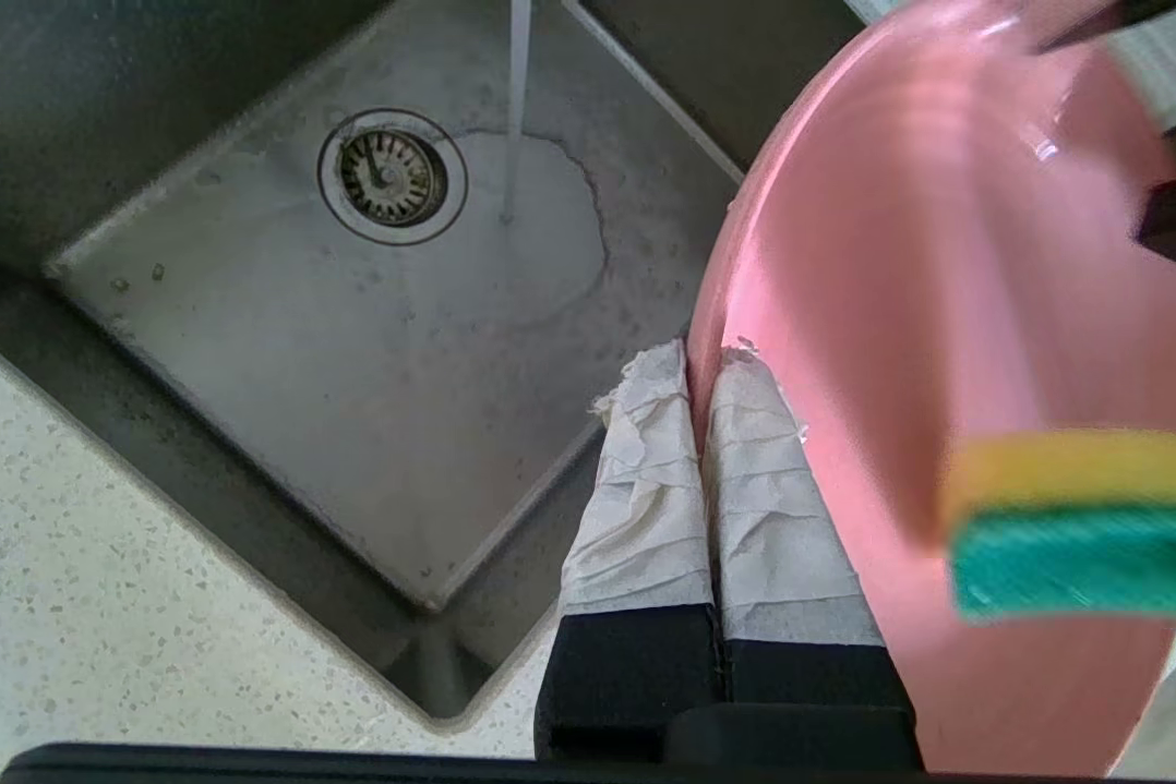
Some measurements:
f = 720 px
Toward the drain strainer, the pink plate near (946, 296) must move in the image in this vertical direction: up.
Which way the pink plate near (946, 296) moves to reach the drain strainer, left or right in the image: left.
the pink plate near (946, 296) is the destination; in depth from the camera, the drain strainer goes closer
